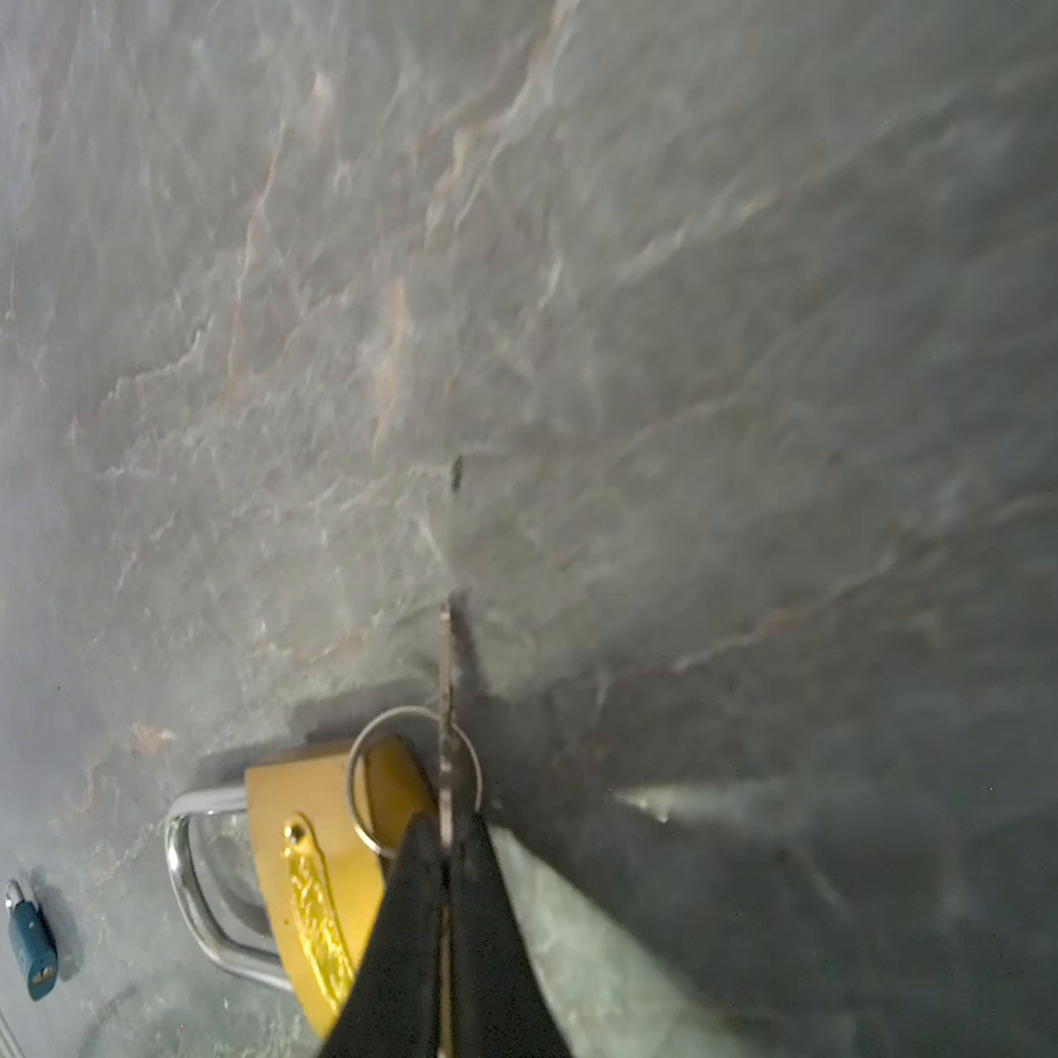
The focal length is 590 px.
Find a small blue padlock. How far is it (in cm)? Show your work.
Position in the image: (29, 935)
Edges: (9, 882), (49, 991)
Apparent span = sqrt((49 - 9)**2 + (991 - 882)**2) = 116 px
Real span ~ 6.7 cm
Depth = focal length * real span / apparent span = 590 * 6.7 / 116 = 34.1 cm
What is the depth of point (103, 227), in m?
0.169
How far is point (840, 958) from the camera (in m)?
0.069
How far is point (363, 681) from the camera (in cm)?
12.0
